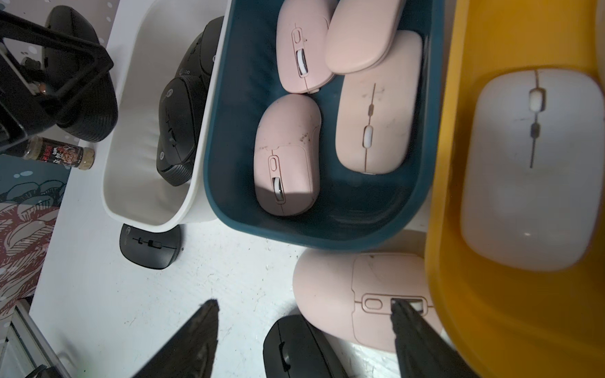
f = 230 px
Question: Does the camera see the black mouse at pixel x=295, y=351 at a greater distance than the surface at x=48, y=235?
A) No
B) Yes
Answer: A

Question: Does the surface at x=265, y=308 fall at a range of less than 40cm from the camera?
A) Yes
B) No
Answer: A

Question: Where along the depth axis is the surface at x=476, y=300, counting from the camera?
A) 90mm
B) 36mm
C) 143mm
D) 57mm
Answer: C

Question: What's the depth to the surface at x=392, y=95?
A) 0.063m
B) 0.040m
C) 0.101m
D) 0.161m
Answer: D

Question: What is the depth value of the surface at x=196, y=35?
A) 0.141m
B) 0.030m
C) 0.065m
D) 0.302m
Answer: D

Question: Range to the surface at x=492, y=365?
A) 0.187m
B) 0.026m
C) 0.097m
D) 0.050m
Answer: C

